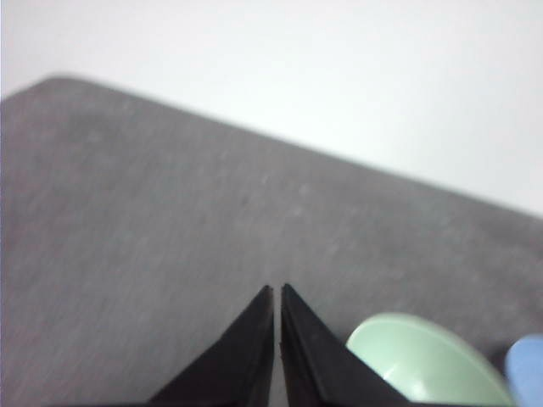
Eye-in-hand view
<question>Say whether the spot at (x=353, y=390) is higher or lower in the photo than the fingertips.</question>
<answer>Lower</answer>
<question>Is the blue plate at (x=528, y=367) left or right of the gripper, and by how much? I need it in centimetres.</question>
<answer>25.3cm right</answer>
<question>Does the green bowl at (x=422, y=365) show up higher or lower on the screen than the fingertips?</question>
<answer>Lower</answer>
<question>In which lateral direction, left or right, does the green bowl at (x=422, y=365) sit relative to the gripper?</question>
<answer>Right</answer>
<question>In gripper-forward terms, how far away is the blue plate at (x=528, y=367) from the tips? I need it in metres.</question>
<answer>0.203m</answer>
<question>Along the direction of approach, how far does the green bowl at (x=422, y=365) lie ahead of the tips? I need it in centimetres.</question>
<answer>15.3cm</answer>
